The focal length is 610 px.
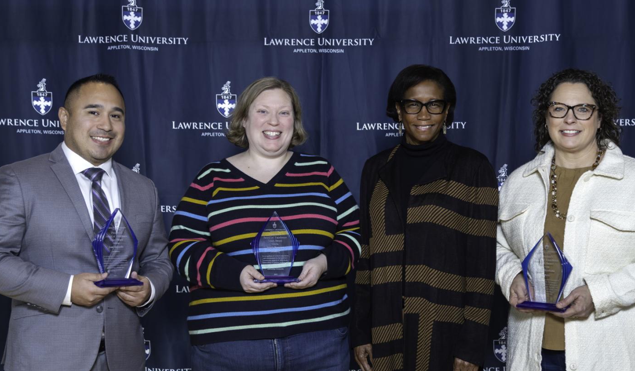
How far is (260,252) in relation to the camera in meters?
2.05

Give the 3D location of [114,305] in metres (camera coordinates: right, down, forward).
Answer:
(-0.70, 0.41, 2.08)

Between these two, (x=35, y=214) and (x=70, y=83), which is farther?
(x=70, y=83)

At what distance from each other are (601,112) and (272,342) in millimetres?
1422

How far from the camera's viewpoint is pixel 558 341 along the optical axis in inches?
81.4

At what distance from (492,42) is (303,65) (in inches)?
42.3

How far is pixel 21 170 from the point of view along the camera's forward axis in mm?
2035

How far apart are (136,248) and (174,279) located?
1.42 metres

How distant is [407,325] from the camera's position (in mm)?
2188

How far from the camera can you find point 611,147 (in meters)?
2.17

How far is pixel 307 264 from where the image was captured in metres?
2.07

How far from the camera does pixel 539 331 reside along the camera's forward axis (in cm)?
208

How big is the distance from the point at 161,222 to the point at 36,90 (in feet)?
5.32

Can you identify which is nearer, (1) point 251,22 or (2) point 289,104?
(2) point 289,104

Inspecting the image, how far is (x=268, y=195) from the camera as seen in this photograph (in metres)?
2.16

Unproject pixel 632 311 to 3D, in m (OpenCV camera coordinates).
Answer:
(1.08, 0.43, 2.06)

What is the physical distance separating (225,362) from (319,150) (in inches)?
64.4

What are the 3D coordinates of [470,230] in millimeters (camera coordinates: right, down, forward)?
(553, 162, 2186)

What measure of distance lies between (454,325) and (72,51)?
261 cm

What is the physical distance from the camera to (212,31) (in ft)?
11.4

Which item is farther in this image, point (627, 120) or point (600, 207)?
point (627, 120)
